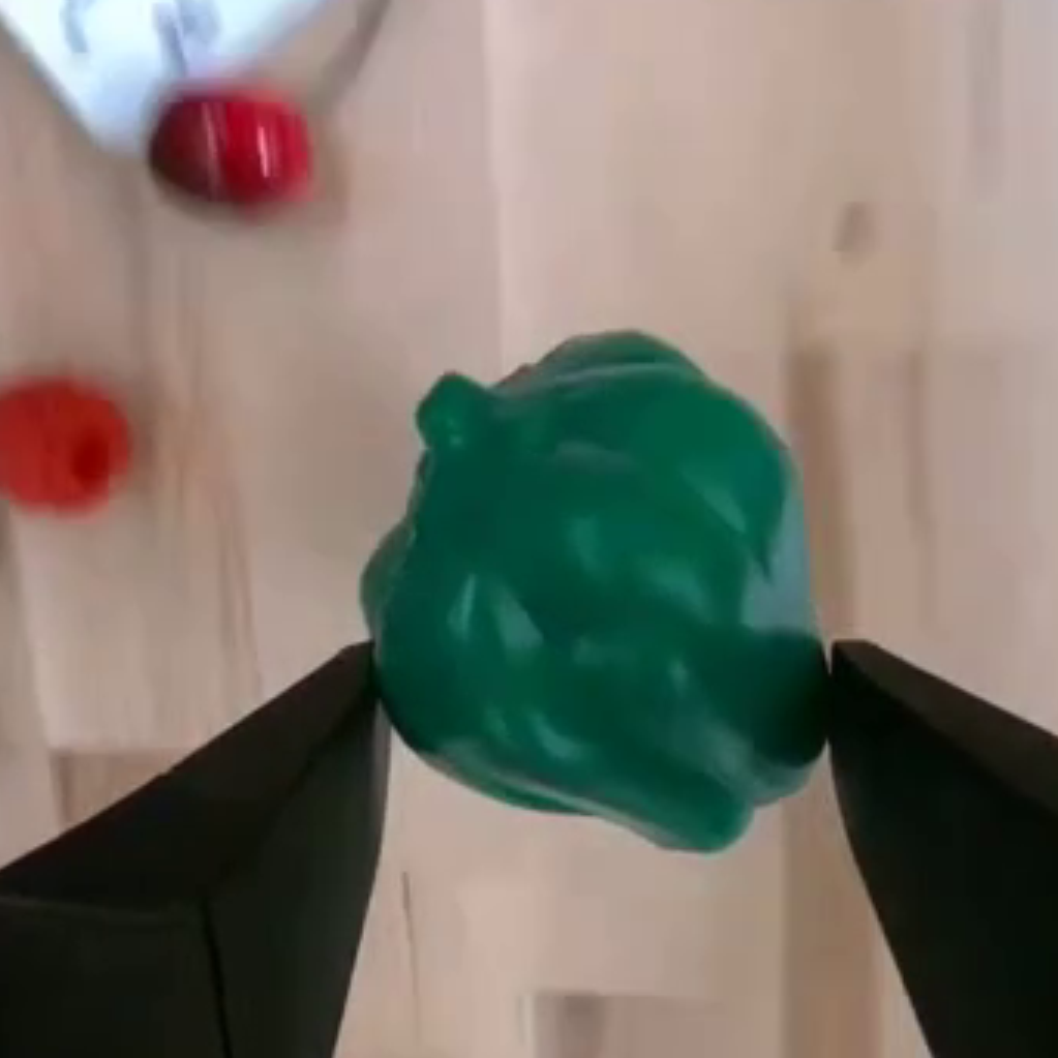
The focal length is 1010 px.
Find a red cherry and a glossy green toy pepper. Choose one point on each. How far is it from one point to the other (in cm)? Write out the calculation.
Red cherry: pixel (234, 138), depth ≈ 14.5 cm
Glossy green toy pepper: pixel (584, 584), depth ≈ 8.8 cm
Offset across the image ≈ 7.7 cm
Depth offset = 14.5 - 8.8 = 5.7 cm
Distance = √(offset across the image² + depth offset²) = √(7.7² + 5.7²) = 9.6 cm
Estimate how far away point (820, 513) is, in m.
0.158
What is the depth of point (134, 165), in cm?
16.5
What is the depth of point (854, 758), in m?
0.095
